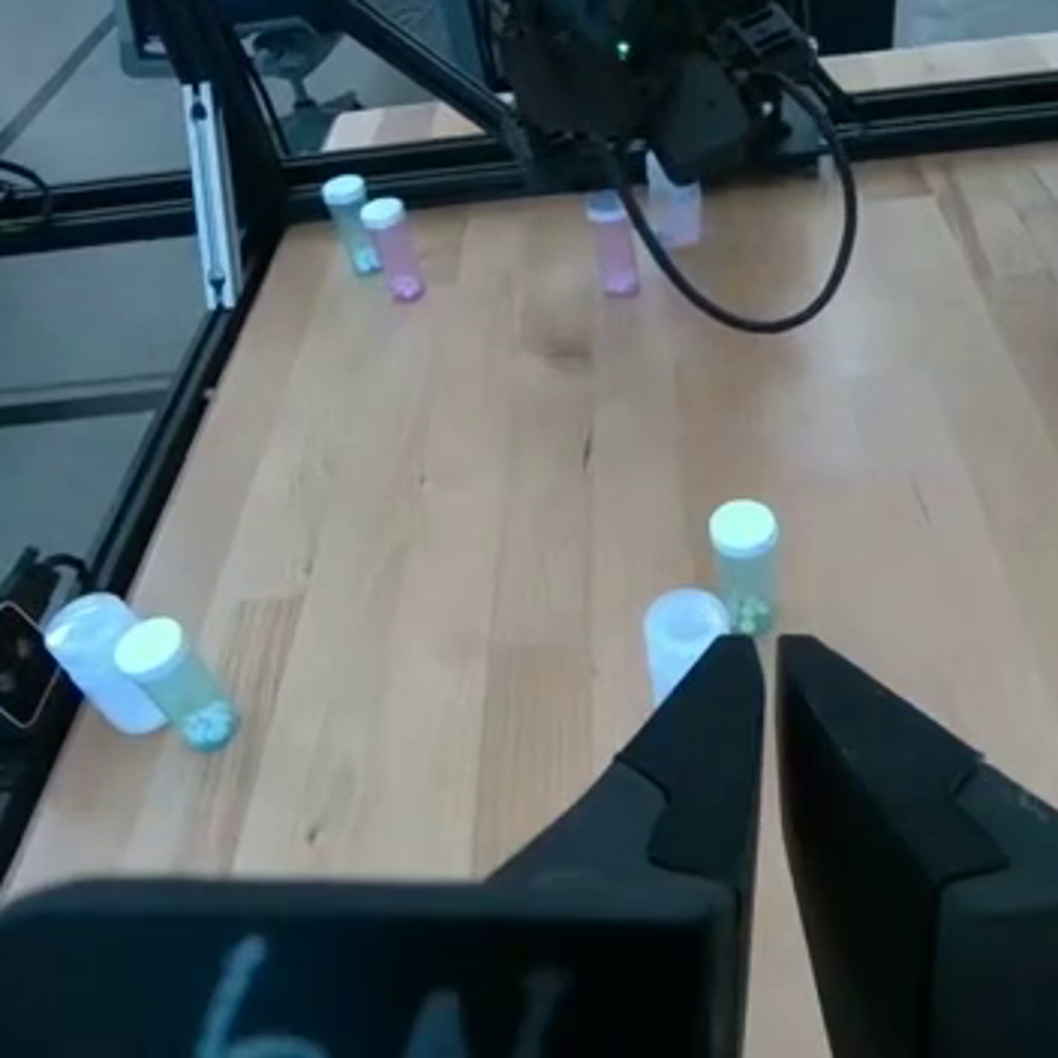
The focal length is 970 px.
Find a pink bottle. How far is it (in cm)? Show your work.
Location: (383, 214)
Endpoints: (378, 199), (406, 297)
Size in pixels = sqrt((406 - 378)^2 + (297 - 199)^2) = 102 px
Physical size ≈ 6.6 cm
Distance from the camera = focal length * physical size / size in pixels = 970 * 6.6 / 102 = 62.8 cm
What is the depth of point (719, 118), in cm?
50.0
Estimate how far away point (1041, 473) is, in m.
0.484
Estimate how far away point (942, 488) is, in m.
0.484
